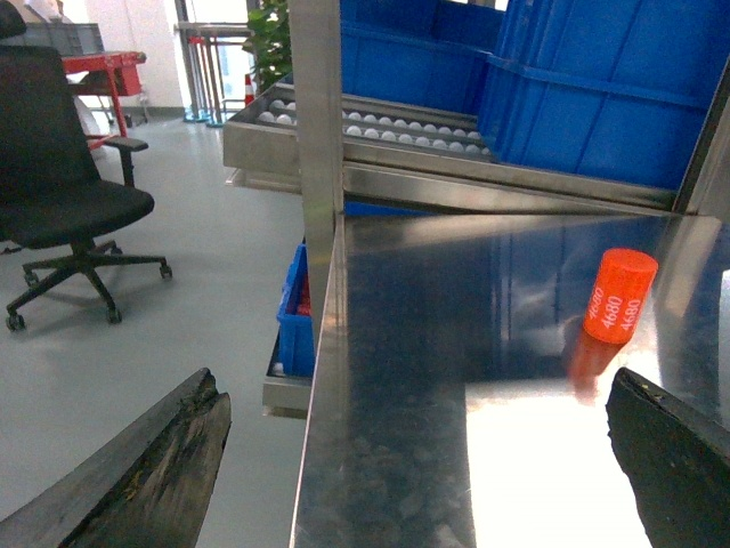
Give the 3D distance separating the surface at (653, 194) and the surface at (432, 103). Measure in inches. 24.6in
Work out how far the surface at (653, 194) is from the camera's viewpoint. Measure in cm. 78.5cm
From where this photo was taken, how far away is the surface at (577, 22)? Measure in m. 0.700m
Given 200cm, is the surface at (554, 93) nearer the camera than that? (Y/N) Y
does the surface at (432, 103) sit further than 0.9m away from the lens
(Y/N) Y
